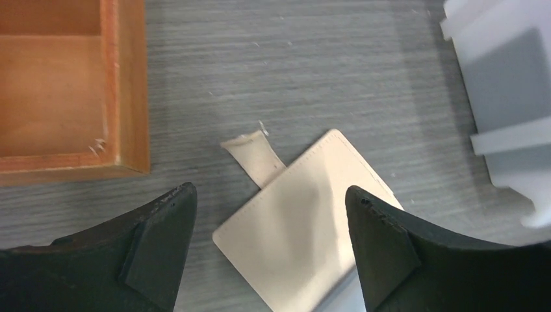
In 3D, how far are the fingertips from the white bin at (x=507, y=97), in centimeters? About 16.3 cm.
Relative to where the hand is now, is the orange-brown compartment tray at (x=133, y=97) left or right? Left!
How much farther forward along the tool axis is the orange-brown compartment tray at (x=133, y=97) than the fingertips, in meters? About 0.034 m.
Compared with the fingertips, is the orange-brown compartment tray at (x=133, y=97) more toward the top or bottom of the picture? Top.
